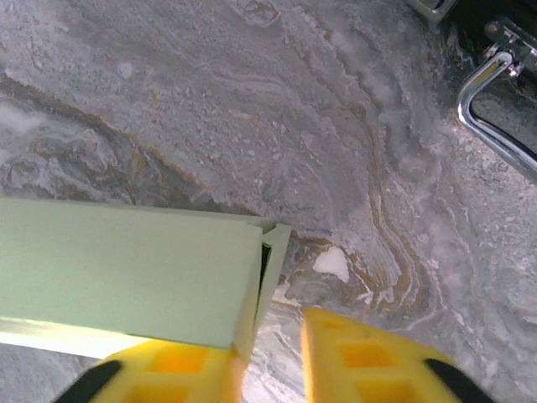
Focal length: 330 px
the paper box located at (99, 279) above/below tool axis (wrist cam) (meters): up: 0.014
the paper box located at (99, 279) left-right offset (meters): left: 0.049
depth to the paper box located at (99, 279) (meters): 0.091
